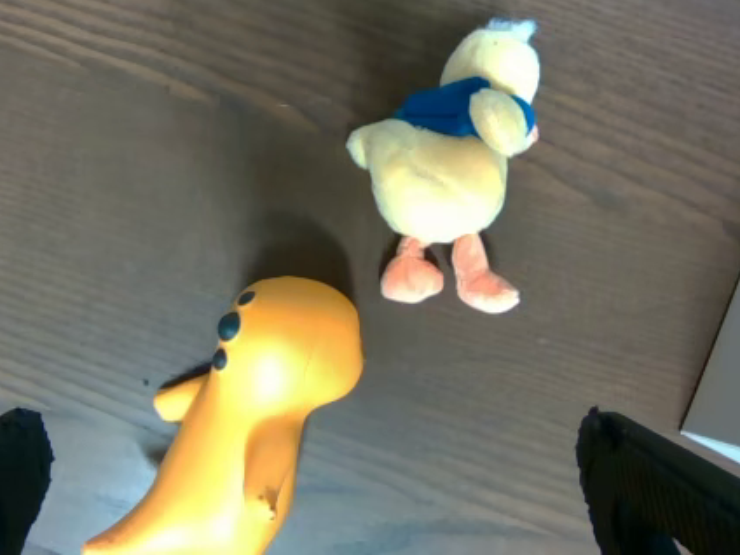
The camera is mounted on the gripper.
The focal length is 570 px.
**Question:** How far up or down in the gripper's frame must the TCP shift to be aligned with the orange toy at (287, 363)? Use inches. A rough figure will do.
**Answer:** down 3

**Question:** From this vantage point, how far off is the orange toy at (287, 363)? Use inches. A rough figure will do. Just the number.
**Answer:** 9

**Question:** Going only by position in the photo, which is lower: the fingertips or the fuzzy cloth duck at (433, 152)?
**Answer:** the fingertips

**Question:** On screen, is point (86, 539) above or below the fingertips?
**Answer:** below

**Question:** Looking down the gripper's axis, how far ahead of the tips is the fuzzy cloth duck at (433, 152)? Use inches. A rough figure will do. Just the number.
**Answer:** 7

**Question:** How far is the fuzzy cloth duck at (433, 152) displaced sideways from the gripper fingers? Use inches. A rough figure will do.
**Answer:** right 2

